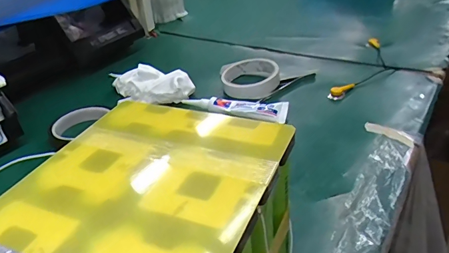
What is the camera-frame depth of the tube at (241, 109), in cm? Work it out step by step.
Opposite edges: (180, 102), (288, 110)
Real span across the line of sight ≈ 14.9 cm
Apparent span = sqrt((288 - 180)^2 + (110 - 102)^2) = 108 px
Focal length ≈ 380 px
Depth = focal length * real span / apparent span = 380 * 14.9 / 108 = 52.4 cm
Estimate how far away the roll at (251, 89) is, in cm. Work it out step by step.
Opposite edges: (220, 78), (280, 78)
Real span across the line of sight ≈ 9.3 cm
Apparent span = 280 - 220 = 60 px
Depth = focal length * real span / apparent span = 380 * 9.3 / 60 = 58.9 cm
